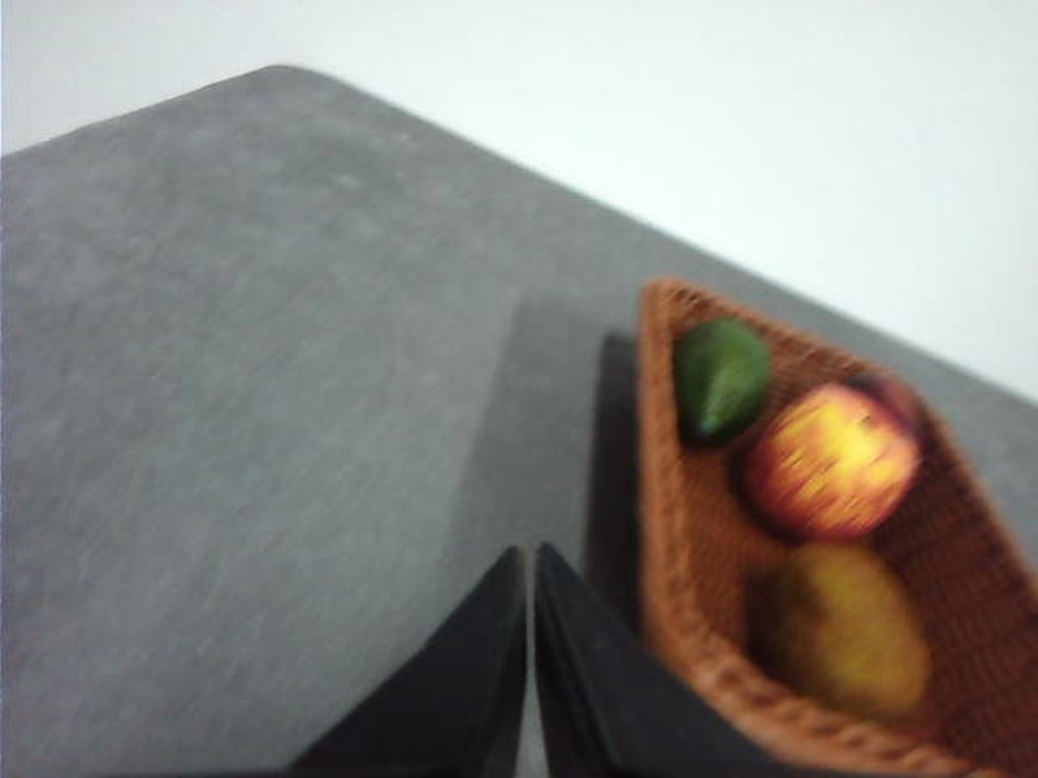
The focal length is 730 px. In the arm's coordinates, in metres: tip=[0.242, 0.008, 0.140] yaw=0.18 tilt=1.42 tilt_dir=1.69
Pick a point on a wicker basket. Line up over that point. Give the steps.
Wicker basket: pixel (669, 487)
Spot straight below the gripper: below the picture
Offset right in the picture ≈ 0.076 m
Offset up in the picture ≈ 0.126 m
Picture right, in the arm's axes = (cos(yaw), sin(yaw)) = (cos(0.18), sin(0.18)) = (0.984, 0.179)
Picture up, in the arm's axes = (-sin(yaw), cos(yaw)) = (-0.179, 0.984)
Move = offset right * picture right + offset up * picture up = 0.076 * (0.984, 0.179) + 0.126 * (-0.179, 0.984) = (0.052, 0.138) m
Goal = tip + move = (0.242, 0.008) + (0.052, 0.138) = (0.294, 0.146) m
Length of the move = sqrt(0.052^2 + 0.138^2) = 0.147 m
Lined up already (within 0.02 m)? 0.147 >= 0.02, so no
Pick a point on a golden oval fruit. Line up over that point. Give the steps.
Golden oval fruit: pixel (844, 632)
Spot straight below the gripper: below the picture
Offset right in the picture ≈ 0.146 m
Offset up in the picture ≈ 0.093 m
Picture right, in the arm's axes = (cos(yaw), sin(yaw)) = (cos(0.18), sin(0.18)) = (0.984, 0.179)
Picture up, in the arm's axes = (-sin(yaw), cos(yaw)) = (-0.179, 0.984)
Move = offset right * picture right + offset up * picture up = 0.146 * (0.984, 0.179) + 0.093 * (-0.179, 0.984) = (0.127, 0.118) m
Goal = tip + move = (0.242, 0.008) + (0.127, 0.118) = (0.369, 0.126) m
Length of the move = sqrt(0.127^2 + 0.118^2) = 0.173 m
Lined up already (within 0.02 m)? 0.173 >= 0.02, so no
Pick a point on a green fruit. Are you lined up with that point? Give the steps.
Green fruit: pixel (722, 376)
Spot straight below the gripper: below the picture
Offset right in the picture ≈ 0.126 m
Offset up in the picture ≈ 0.239 m
Picture right, in the arm's axes = (cos(yaw), sin(yaw)) = (cos(0.18), sin(0.18)) = (0.984, 0.179)
Picture up, in the arm's axes = (-sin(yaw), cos(yaw)) = (-0.179, 0.984)
Move = offset right * picture right + offset up * picture up = 0.126 * (0.984, 0.179) + 0.239 * (-0.179, 0.984) = (0.081, 0.258) m
Goal = tip + move = (0.242, 0.008) + (0.081, 0.258) = (0.323, 0.266) m
Length of the move = sqrt(0.081^2 + 0.258^2) = 0.270 m
Lined up (within 0.02 m)? 0.270 >= 0.02, so no
